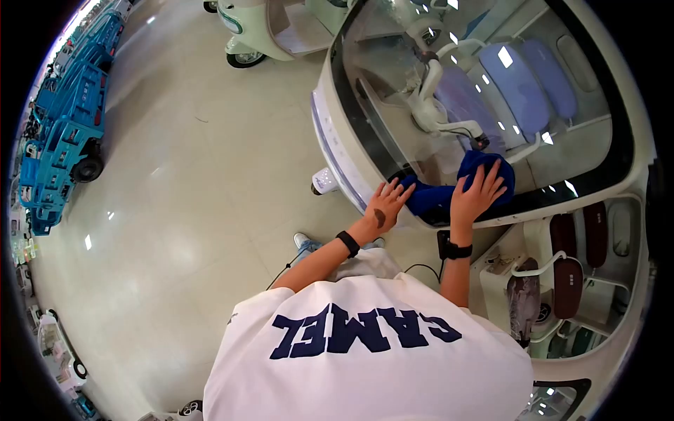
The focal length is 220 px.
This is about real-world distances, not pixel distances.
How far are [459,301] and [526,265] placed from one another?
1207 millimetres

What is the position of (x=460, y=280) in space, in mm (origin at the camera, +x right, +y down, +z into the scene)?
(285, 152, 413)

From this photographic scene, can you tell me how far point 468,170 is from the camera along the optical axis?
37.5cm

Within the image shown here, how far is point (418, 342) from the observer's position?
21.5 centimetres

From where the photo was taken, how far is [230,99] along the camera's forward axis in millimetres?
1482

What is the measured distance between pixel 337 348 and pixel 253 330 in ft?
0.472

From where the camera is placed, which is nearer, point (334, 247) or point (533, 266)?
point (334, 247)

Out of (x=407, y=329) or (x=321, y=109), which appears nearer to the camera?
(x=407, y=329)

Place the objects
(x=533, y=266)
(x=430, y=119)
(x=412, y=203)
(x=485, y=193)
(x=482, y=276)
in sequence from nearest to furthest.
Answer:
1. (x=485, y=193)
2. (x=412, y=203)
3. (x=430, y=119)
4. (x=533, y=266)
5. (x=482, y=276)

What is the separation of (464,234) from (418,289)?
0.164 metres

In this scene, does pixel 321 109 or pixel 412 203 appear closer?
pixel 412 203

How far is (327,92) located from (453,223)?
22.93 inches

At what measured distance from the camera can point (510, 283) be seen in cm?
103.8

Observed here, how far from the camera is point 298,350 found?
0.730ft

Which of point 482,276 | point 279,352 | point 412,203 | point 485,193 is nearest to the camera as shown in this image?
point 279,352

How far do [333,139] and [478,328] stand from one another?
70.2 centimetres

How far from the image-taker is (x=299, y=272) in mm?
451

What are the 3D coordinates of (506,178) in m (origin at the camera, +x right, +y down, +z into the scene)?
(0.344, -0.071, 0.327)

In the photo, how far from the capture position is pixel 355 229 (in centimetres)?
49.5

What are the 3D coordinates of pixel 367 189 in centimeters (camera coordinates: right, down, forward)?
(11.4, -8.7, 75.7)

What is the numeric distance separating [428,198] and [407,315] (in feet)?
1.075

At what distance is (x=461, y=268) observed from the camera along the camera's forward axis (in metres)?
0.412

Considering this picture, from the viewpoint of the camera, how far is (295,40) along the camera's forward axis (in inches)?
48.97
